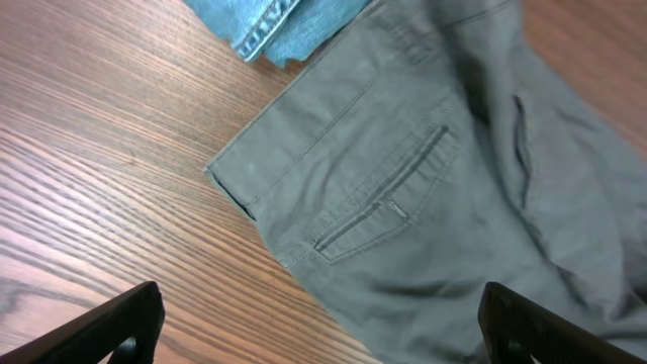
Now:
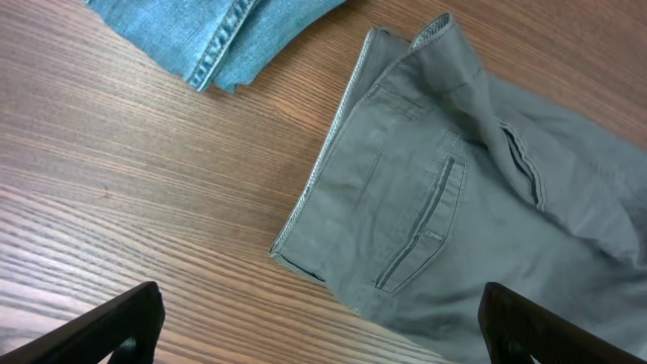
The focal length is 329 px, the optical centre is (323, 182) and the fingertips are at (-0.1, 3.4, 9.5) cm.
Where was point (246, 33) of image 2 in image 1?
[310, 1]
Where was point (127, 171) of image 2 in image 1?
[157, 139]
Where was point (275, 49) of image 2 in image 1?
[339, 22]
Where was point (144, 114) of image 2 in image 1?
[181, 79]
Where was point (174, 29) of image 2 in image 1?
out of view
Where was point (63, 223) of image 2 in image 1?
[85, 186]
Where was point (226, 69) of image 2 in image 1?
[282, 40]
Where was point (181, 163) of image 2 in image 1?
[215, 138]
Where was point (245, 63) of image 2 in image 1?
[303, 35]
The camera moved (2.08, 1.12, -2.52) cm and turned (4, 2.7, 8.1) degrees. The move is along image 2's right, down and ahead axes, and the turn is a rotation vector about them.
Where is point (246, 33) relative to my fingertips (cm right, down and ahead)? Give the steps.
Match in image 1: (310, 1)
Lens distortion: small
Corrected for the turn = (310, 1) rotated by (-4, -2.7, -8.1) degrees = (272, 34)
Shift in x = 272 - 246 = 26 px
Pixels from centre = 272 - 323 = -51 px
Depth = (focal length · move right - pixels from centre · move ahead) / shift = (329 · 2.08 - (-51) · (-2.52)) / 26 = (684.32 - 128.52) / 26 = 555.8 / 26 = 21.4 cm
Right of the camera = (x - centre x) · depth / focal length = (246 - 323) · 21.4 / 329 = -5.0 cm
Down from the camera = (y - centre y) · depth / focal length = (33 - 182) · 21.4 / 329 = -9.7 cm
Offset = (right, down, depth) - fingertips = (-5.0, -9.7, 21.4) - (-0.1, 3.4, 9.5) = (-4.9, -13.1, 11.9) cm
Would closing now pinch that exact spot? no
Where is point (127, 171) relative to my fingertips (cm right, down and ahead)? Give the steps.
Match in image 1: (157, 139)
Lens distortion: small
Corrected for the turn = (157, 139) rotated by (-4, -2.7, -8.1) degrees = (135, 187)
Shift in y = 187 - 171 = 16 px
Pixels from centre = 187 - 182 = 5 px
Depth = (focal length · move down - pixels from centre · move ahead) / shift = (329 · 1.12 - 5 · (-2.52)) / 16 = (368.48 - (-12.6)) / 16 = 381.08 / 16 = 23.8 cm
Right of the camera = (x - centre x) · depth / focal length = (127 - 323) · 23.8 / 329 = -14.2 cm
Down from the camera = (y - centre y) · depth / focal length = (171 - 182) · 23.8 / 329 = -0.8 cm
Offset = (right, down, depth) - fingertips = (-14.2, -0.8, 23.8) - (-0.1, 3.4, 9.5) = (-14.1, -4.2, 14.3) cm
Would closing now pinch that exact spot? no
